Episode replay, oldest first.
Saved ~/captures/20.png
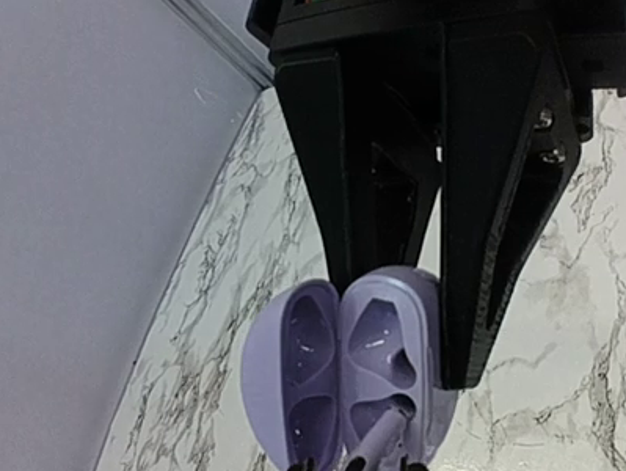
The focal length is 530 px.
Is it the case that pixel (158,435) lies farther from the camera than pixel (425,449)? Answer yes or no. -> yes
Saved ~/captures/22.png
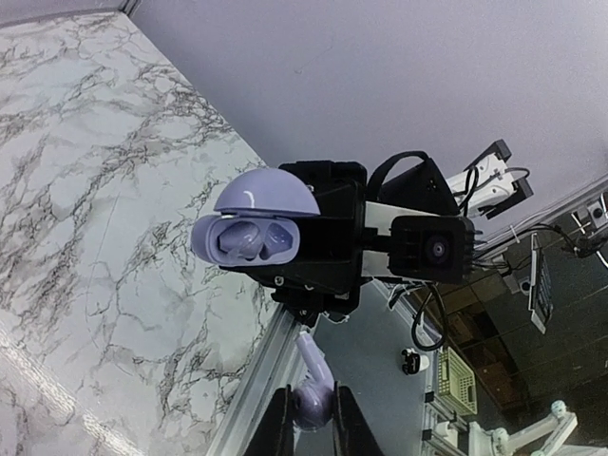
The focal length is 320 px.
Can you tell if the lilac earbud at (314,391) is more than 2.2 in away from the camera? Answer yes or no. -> yes
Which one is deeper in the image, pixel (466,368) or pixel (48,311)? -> pixel (466,368)
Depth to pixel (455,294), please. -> 112.4 in
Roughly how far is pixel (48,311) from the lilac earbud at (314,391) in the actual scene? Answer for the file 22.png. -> 12.7 in
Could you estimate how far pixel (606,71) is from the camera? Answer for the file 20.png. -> 4.6 in
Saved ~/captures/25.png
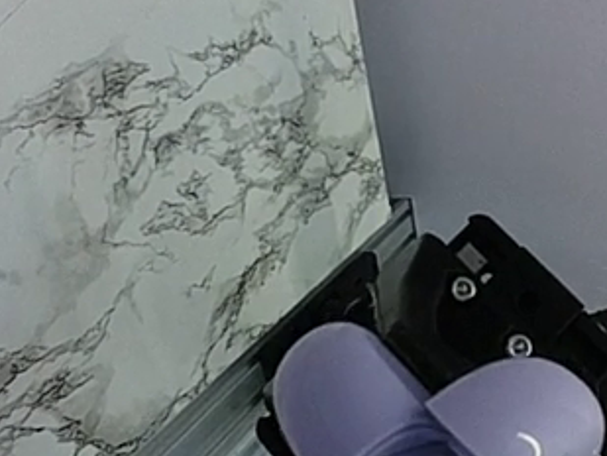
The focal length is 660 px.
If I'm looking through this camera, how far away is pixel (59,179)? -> 13.7 in
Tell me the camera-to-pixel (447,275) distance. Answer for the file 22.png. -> 6.1 in
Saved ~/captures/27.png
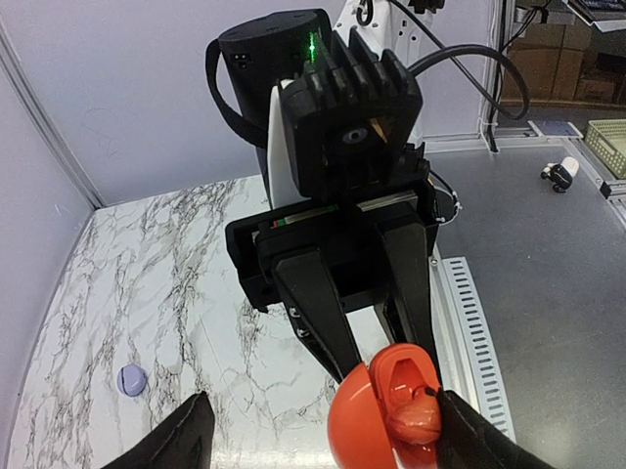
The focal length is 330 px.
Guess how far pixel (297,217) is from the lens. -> 5.7 in
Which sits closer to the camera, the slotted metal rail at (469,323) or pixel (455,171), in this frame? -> the slotted metal rail at (469,323)
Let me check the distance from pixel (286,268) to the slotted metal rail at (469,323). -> 14.6 in
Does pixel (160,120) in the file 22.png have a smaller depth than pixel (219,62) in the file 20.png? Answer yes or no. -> yes
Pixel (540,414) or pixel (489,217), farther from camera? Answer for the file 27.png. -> pixel (489,217)
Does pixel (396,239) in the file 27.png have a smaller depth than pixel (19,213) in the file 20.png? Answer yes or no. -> yes
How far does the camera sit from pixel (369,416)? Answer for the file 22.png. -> 21.4 in
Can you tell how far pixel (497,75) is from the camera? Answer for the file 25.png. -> 25.3 in
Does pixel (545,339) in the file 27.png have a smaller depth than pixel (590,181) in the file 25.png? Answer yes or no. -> yes
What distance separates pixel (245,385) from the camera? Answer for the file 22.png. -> 15.7 in
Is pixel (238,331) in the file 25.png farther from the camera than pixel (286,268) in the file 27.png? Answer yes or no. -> yes
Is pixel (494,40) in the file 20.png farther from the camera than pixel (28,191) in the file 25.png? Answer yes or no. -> no
